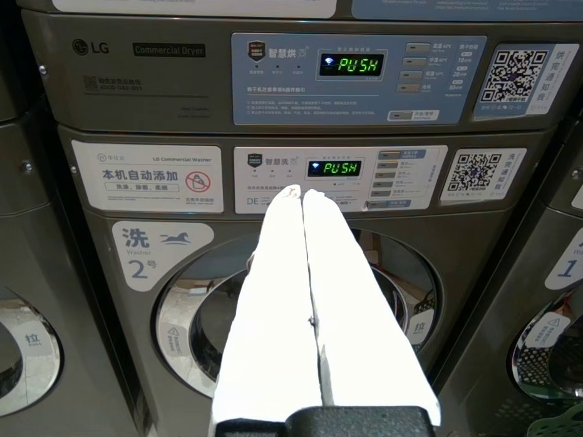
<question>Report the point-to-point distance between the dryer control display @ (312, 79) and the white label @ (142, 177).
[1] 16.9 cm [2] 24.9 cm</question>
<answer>[2] 24.9 cm</answer>
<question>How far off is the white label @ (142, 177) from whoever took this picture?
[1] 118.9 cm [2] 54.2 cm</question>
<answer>[2] 54.2 cm</answer>
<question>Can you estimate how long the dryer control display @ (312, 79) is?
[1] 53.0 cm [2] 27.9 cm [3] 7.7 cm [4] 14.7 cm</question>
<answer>[2] 27.9 cm</answer>
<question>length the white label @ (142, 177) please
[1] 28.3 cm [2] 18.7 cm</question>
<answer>[2] 18.7 cm</answer>
